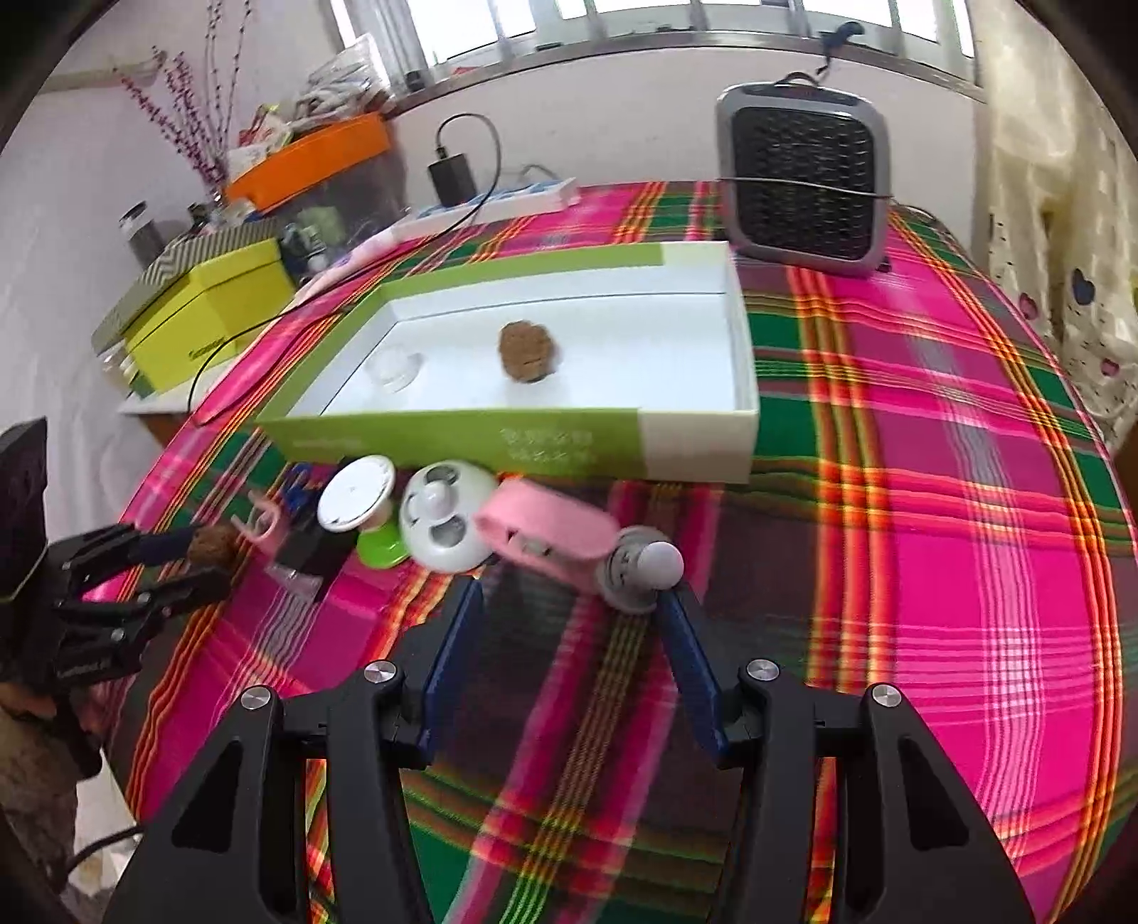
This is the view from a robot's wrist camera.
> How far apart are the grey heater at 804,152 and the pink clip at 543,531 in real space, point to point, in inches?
I'd say 10.4 in.
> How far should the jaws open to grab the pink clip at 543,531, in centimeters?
I'd say 2.5 cm.
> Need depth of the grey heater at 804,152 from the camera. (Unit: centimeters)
17.9 cm or so.
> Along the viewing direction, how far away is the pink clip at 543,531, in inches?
Depth: 5.0 in.
